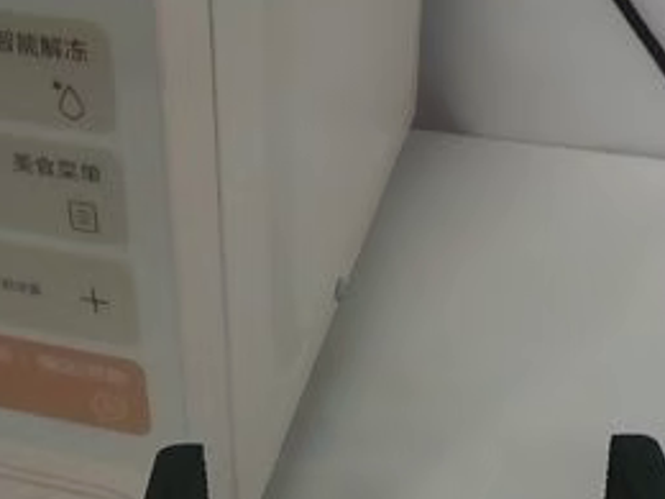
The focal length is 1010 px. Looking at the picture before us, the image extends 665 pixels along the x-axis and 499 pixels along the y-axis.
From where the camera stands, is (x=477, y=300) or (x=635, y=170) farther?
(x=635, y=170)

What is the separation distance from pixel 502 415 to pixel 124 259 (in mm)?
186

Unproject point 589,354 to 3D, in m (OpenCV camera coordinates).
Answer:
(0.097, 0.039, 0.381)

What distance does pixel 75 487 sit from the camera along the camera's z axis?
0.255 meters

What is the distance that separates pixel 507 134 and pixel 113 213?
34.6cm

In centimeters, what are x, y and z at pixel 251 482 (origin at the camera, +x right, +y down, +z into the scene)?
(-2.2, 6.3, 28.6)

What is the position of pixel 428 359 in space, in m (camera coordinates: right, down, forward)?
(0.036, 0.040, 0.379)

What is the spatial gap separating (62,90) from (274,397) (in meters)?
0.136

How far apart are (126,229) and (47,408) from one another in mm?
60

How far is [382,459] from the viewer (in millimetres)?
340

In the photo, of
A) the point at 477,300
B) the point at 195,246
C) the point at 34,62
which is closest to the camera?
the point at 34,62

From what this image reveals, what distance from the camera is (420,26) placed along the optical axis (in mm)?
494

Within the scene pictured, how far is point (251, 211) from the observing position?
0.804 feet

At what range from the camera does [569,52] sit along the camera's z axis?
482mm

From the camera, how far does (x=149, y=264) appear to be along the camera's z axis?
0.209 m

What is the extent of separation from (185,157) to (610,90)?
0.340 meters

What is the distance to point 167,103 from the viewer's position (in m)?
0.186

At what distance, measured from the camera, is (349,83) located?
33.5cm

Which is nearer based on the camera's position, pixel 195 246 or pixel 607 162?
pixel 195 246

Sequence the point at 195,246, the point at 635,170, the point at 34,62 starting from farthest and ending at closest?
the point at 635,170 → the point at 195,246 → the point at 34,62

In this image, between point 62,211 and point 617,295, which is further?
point 617,295

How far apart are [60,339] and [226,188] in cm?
5.0

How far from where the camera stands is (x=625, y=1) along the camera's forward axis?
1.503ft
